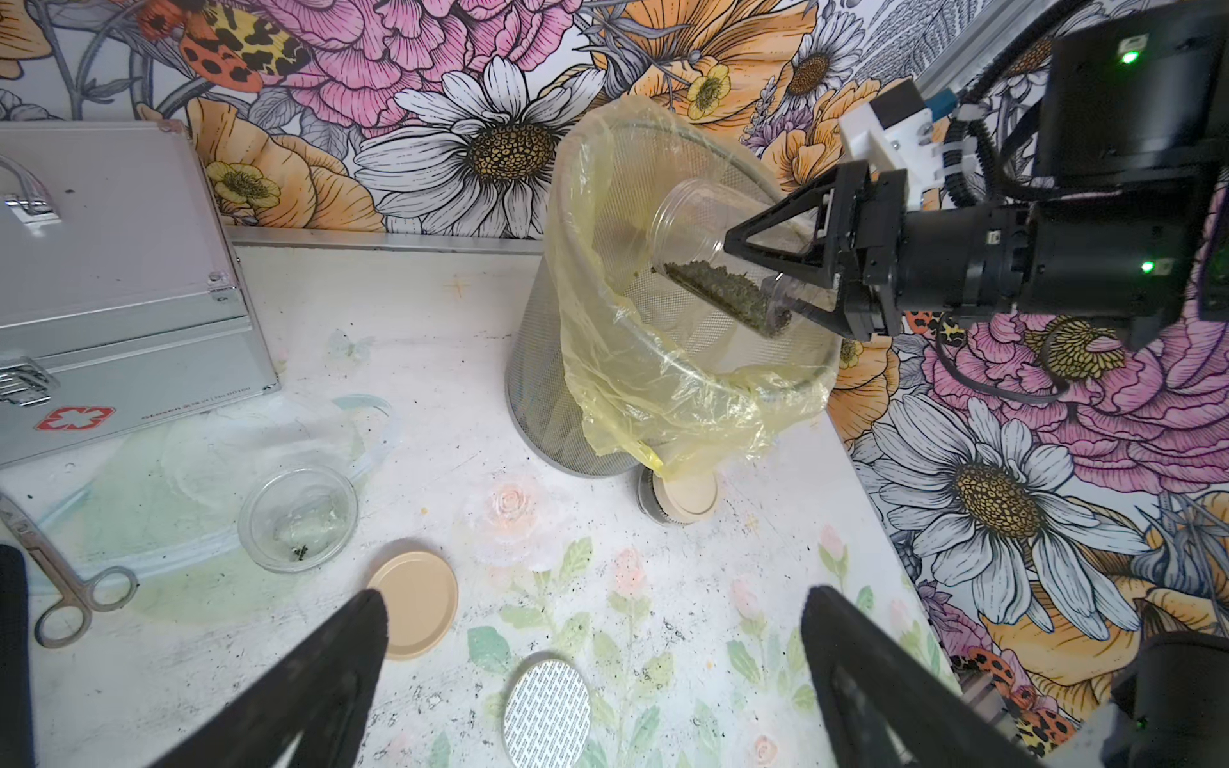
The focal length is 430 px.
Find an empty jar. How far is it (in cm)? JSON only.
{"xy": [297, 517], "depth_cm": 38.1}
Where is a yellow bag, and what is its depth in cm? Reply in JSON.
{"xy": [666, 398], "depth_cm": 26.9}
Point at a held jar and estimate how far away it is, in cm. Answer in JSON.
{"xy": [705, 247], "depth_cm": 35.9}
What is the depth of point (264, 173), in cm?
45.2
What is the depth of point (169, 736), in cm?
30.1
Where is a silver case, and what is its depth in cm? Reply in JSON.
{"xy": [112, 265], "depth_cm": 27.6}
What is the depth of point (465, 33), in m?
0.41
